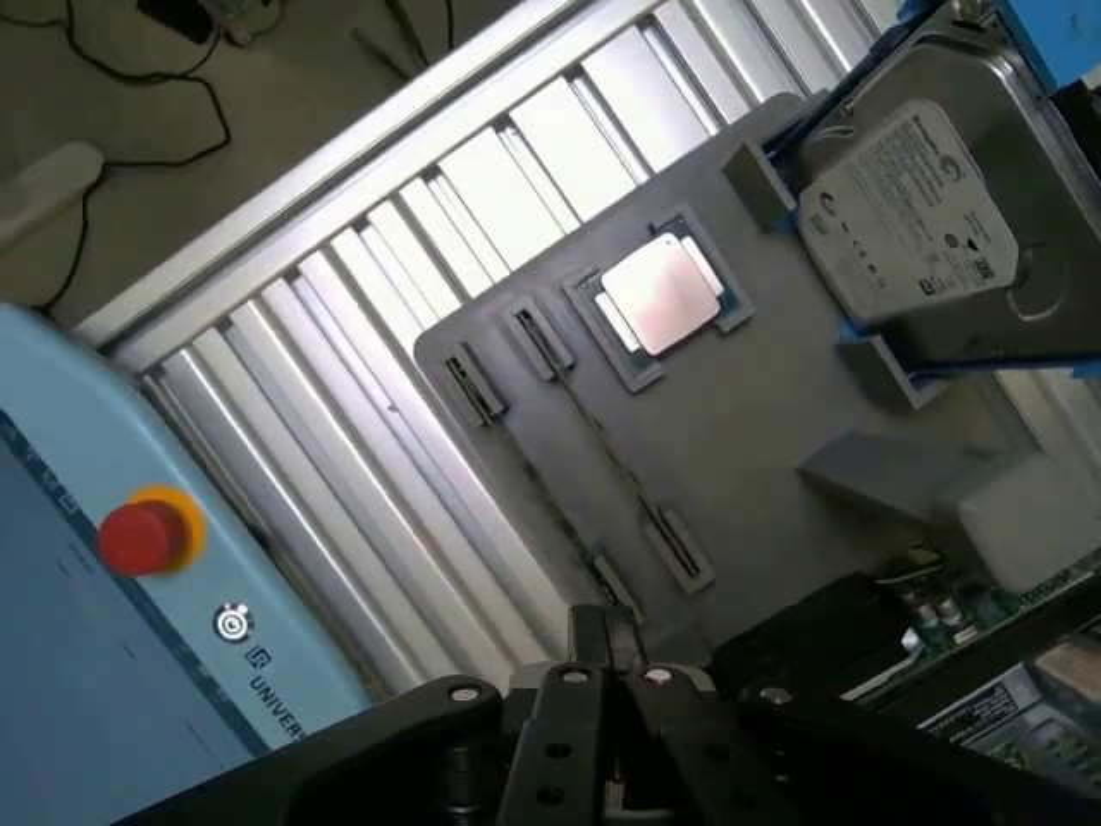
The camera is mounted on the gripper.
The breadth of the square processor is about 2 in.
